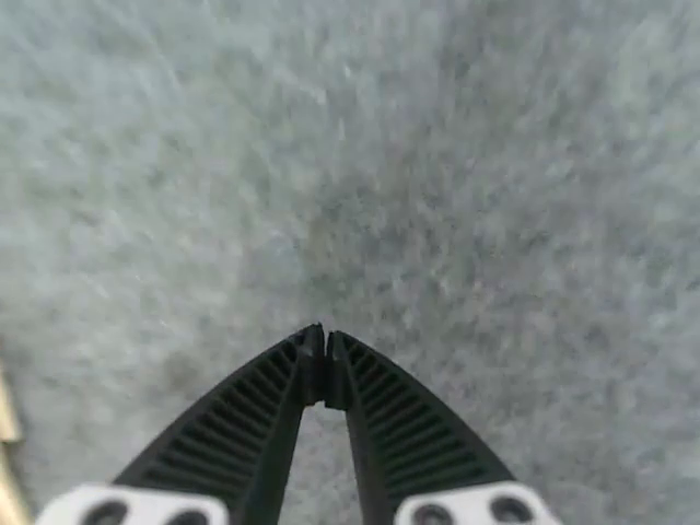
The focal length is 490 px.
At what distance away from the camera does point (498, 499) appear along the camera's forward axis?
74 millimetres

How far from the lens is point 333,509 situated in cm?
14.1

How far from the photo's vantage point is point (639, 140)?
0.13m

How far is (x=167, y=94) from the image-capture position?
5.50 inches

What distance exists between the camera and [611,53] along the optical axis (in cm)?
13.0

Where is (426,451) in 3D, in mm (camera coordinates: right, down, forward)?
(12, 34, 89)

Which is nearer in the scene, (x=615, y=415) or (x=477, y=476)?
(x=477, y=476)

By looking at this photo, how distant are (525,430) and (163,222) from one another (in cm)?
11.7

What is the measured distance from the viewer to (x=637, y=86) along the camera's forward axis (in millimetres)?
130

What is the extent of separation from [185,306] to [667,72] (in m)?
0.15

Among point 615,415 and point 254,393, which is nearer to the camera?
point 254,393

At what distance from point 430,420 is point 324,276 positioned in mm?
55

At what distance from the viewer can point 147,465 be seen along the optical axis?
3.22 inches

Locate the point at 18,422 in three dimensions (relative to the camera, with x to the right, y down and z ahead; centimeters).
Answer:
(-10.3, 4.8, 14.8)

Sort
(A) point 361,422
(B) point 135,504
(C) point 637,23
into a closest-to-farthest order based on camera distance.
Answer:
(B) point 135,504 < (A) point 361,422 < (C) point 637,23

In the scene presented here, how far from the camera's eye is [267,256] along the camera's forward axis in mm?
139

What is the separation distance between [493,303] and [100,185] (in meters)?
0.12

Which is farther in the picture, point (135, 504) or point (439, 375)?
point (439, 375)

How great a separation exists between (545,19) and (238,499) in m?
0.13

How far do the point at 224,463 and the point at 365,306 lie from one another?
0.06 meters

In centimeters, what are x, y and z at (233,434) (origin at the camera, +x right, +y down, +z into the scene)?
(-2.3, 3.2, 9.1)

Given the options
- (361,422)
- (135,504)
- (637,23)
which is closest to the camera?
(135,504)

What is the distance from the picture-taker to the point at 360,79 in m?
0.14
